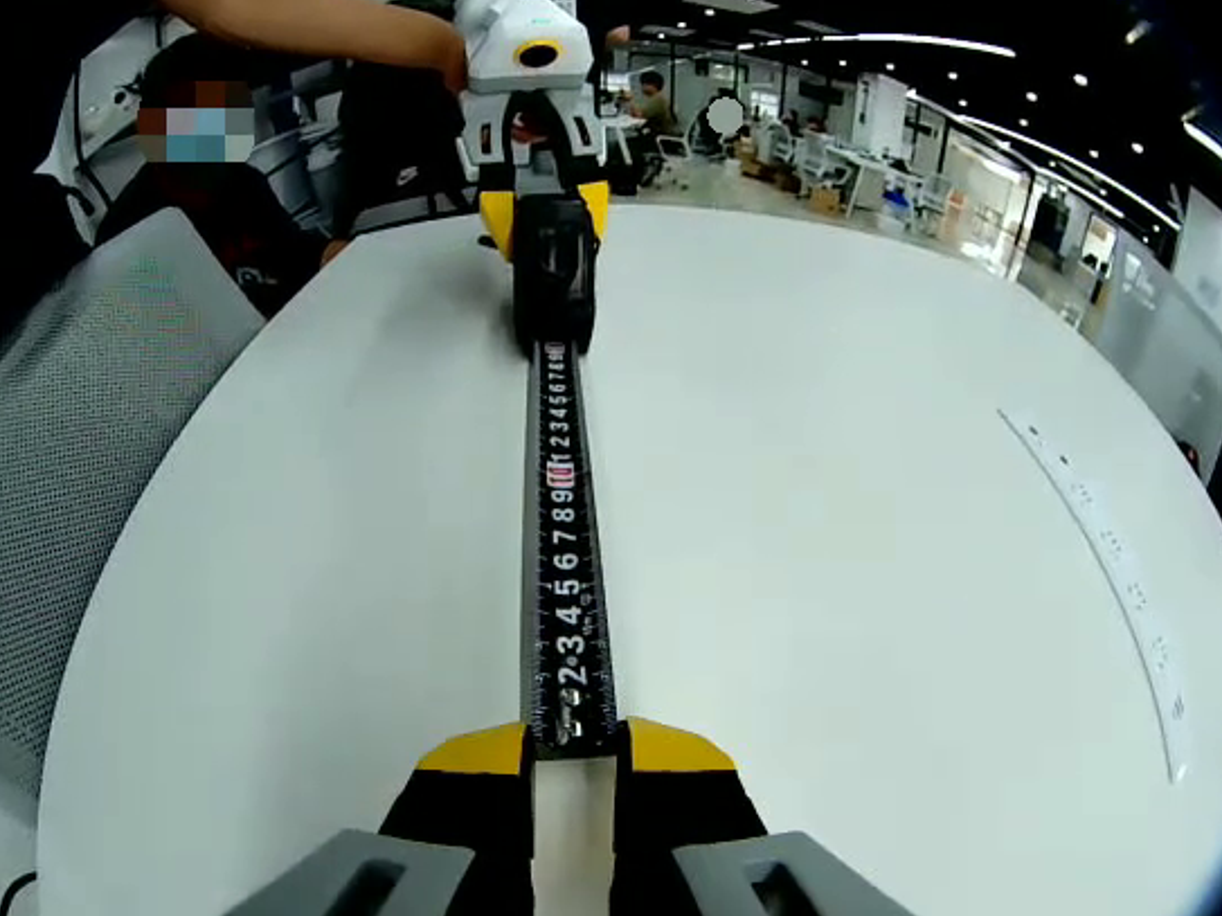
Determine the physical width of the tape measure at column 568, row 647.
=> approx. 0.024 m
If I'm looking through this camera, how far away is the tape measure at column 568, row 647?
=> approx. 0.134 m
